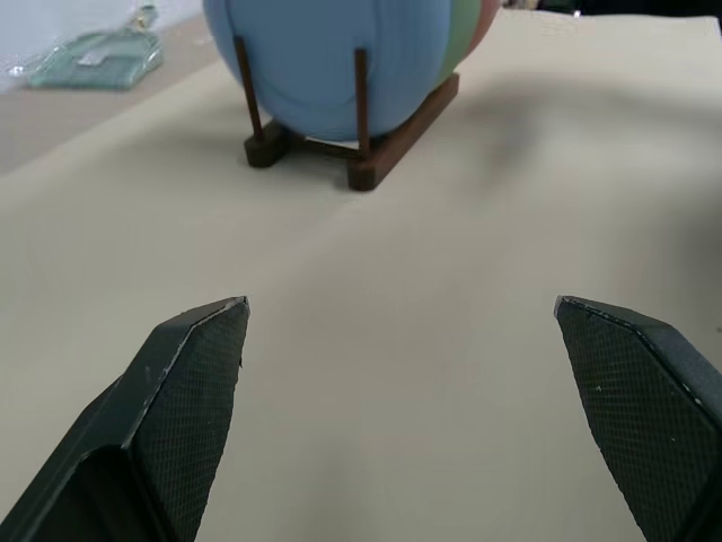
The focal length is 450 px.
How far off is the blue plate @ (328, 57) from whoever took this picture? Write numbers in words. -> Twenty-nine centimetres.
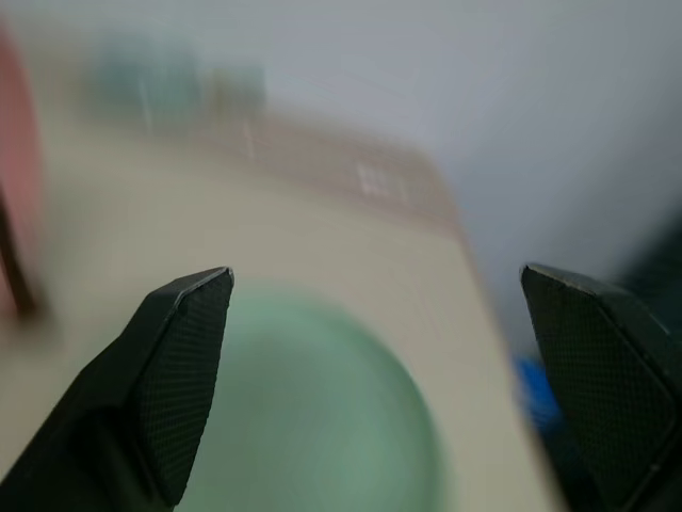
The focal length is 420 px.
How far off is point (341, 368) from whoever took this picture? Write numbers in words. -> Twenty-six centimetres.
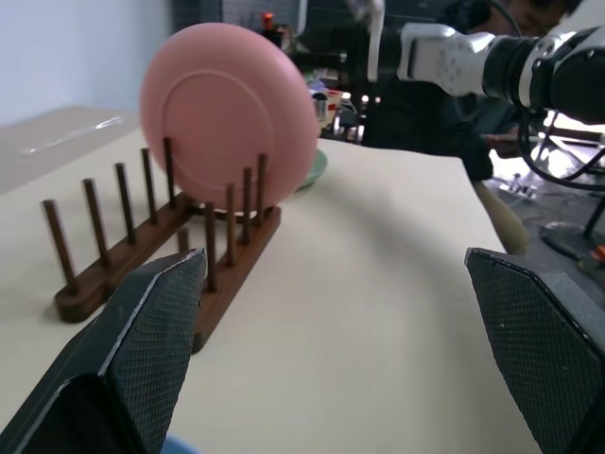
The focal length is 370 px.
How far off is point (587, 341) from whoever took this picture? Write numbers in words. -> Six centimetres.
